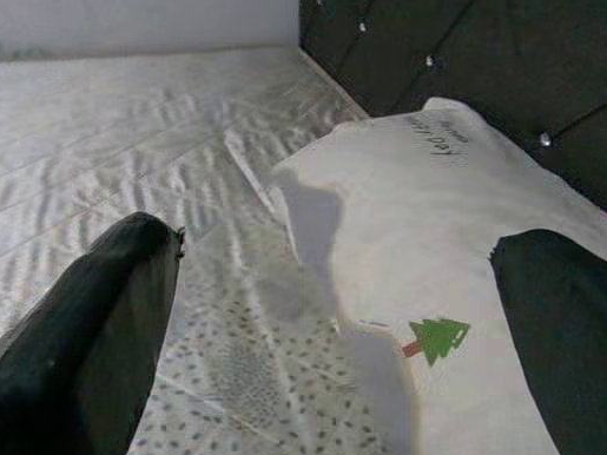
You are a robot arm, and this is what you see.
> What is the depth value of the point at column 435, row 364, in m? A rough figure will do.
Roughly 0.40 metres from the viewpoint.
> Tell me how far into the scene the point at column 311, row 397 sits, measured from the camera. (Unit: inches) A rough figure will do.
Close to 20 inches.
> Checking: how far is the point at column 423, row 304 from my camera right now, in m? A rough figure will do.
0.43 metres or so.
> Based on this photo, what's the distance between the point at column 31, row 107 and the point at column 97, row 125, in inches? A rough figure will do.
That's roughly 7 inches.
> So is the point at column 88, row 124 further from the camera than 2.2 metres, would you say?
No.
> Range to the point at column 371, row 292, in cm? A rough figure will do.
It's roughly 47 centimetres from the lens.
